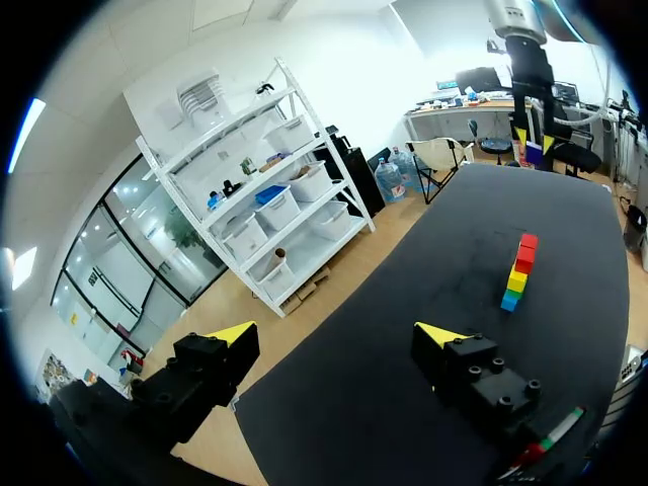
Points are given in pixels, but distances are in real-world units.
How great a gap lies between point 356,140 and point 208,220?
1745 millimetres

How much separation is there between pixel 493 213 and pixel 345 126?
1.99m

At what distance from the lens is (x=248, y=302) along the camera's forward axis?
1.97 m

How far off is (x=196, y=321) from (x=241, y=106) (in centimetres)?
239.3

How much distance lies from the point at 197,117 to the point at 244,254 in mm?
1005

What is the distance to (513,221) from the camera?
1.350 feet

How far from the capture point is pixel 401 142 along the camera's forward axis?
95.82 inches

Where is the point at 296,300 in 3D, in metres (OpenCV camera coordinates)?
(-0.299, 0.421, 1.647)

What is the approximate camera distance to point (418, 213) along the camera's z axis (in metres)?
1.84

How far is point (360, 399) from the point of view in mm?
309

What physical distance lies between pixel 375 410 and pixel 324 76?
2541 mm

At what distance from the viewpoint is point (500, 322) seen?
28.1 cm

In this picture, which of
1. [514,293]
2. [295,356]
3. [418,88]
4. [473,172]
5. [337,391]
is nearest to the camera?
[514,293]

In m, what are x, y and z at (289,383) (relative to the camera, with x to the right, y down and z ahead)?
(-0.098, 0.298, 0.392)

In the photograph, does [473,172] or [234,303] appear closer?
[473,172]

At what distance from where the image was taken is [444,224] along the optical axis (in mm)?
543

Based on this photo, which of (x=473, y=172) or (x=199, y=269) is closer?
(x=473, y=172)

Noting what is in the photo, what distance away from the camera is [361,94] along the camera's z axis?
6.499ft

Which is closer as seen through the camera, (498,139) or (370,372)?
(370,372)

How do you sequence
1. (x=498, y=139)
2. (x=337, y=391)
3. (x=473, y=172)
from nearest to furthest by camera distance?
(x=337, y=391)
(x=473, y=172)
(x=498, y=139)

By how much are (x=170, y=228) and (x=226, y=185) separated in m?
1.64

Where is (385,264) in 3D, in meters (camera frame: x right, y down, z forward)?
(0.133, 0.045, 0.542)

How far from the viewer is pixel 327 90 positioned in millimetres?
1797
